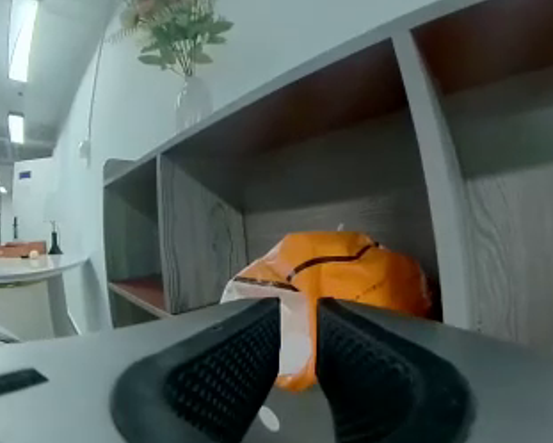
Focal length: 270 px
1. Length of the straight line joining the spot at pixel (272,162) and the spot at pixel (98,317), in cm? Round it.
approx. 138 cm
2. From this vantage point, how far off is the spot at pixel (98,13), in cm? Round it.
approx. 155 cm
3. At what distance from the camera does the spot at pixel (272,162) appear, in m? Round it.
approx. 0.38 m
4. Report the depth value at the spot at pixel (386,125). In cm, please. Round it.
approx. 26 cm
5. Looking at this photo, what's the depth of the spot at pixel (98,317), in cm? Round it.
approx. 125 cm
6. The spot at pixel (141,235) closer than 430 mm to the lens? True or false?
false
